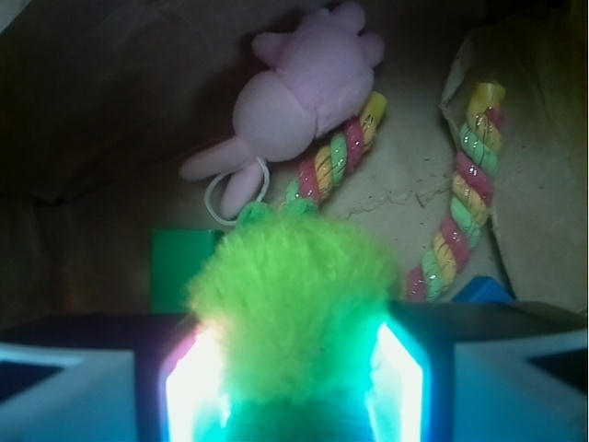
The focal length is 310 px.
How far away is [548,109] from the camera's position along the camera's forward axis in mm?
138

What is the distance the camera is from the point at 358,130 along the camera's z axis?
14.4 centimetres

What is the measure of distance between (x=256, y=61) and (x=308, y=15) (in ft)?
0.099

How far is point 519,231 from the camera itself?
0.140 meters

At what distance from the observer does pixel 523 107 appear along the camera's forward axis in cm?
14.0

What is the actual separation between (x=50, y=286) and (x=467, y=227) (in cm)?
20.5

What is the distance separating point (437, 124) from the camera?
0.498 ft

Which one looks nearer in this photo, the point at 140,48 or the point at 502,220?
the point at 140,48

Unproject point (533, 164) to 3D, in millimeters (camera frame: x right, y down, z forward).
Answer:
(126, -30, 141)

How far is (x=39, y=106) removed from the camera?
10.3cm

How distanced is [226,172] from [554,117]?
0.165 meters

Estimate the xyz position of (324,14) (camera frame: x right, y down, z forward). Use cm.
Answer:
(1.9, -9.2, 12.7)

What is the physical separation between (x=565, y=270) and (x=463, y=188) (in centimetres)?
6.7

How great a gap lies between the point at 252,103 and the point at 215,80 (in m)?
0.028

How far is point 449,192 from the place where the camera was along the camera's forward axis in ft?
0.492

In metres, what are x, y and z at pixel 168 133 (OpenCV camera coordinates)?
(-0.057, -0.047, 0.154)

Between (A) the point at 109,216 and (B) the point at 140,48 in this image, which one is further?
(A) the point at 109,216

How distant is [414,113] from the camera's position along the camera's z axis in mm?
153

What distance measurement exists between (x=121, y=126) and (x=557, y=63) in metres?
0.216

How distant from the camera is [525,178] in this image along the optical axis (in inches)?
5.55

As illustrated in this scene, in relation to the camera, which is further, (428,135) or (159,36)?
(428,135)
